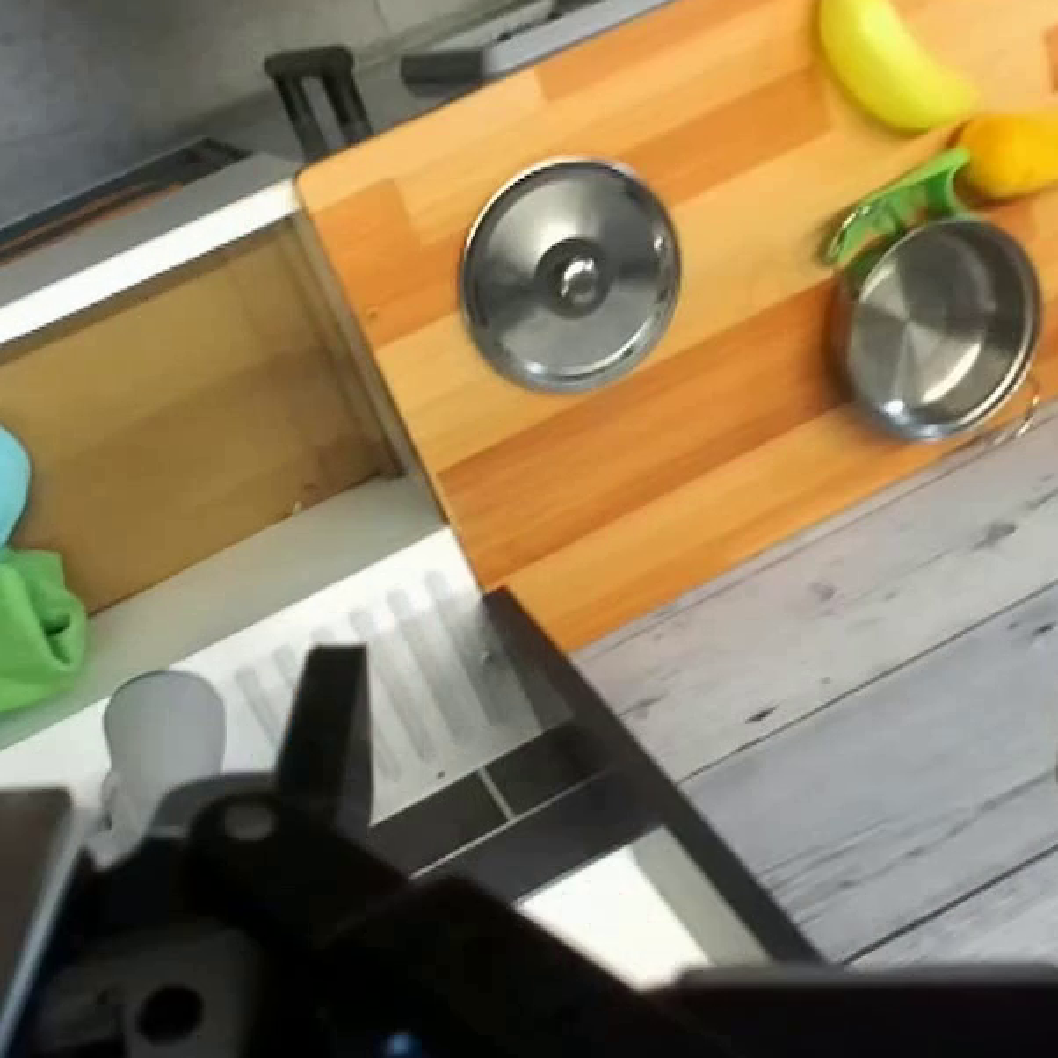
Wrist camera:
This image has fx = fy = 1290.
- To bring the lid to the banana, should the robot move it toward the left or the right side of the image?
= right
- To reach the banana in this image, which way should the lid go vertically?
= up
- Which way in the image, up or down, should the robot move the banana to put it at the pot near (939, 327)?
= down
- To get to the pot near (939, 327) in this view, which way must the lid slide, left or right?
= right
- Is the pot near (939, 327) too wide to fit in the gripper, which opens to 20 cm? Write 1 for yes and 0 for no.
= 0
